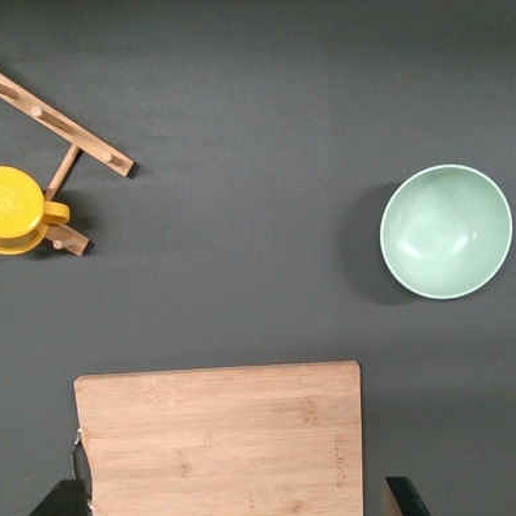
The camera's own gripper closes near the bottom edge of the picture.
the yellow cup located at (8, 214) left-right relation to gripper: left
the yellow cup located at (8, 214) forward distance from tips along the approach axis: 30.5 cm
